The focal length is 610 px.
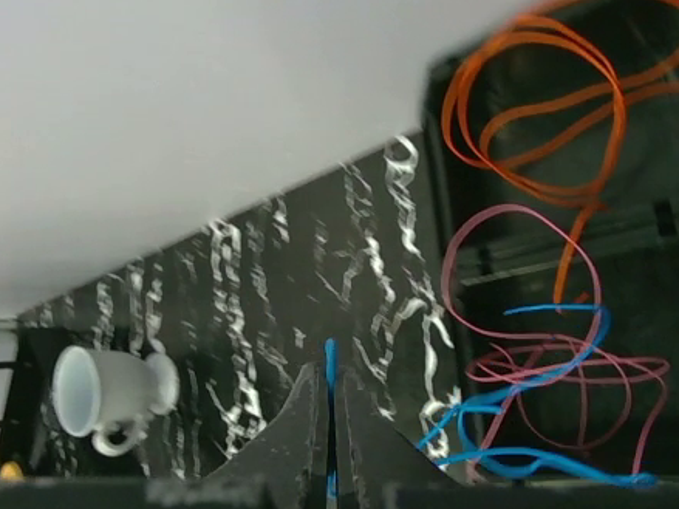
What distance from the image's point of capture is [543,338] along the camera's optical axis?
36.5 cm

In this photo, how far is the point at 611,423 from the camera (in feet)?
1.13

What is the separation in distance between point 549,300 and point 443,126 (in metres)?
0.12

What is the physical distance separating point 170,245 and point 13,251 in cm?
15.4

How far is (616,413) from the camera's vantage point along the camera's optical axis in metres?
0.34

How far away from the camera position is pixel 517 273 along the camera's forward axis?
0.31 meters

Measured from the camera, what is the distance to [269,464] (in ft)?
0.27

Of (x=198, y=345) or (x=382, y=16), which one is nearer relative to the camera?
(x=382, y=16)

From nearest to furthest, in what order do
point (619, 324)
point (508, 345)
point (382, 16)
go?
point (382, 16), point (619, 324), point (508, 345)

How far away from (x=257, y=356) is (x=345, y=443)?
0.47 m

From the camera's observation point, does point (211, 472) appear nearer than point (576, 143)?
No

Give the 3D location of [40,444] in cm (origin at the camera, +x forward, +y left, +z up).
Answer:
(81.0, 41.0, -26.1)

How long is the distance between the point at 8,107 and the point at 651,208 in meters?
0.34

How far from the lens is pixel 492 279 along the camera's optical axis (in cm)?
32.0

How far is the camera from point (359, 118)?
42.8cm

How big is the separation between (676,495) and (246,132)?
1.355 feet

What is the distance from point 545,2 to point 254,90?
0.554 feet

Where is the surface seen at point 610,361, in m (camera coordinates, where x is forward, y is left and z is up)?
(0.346, -0.157, -0.062)

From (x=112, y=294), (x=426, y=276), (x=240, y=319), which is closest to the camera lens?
(x=426, y=276)

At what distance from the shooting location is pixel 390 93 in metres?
0.40

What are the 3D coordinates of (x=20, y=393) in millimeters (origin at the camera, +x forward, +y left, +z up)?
(766, 412, -180)

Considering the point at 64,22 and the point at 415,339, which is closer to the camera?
the point at 64,22

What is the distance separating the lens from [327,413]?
0.346 feet
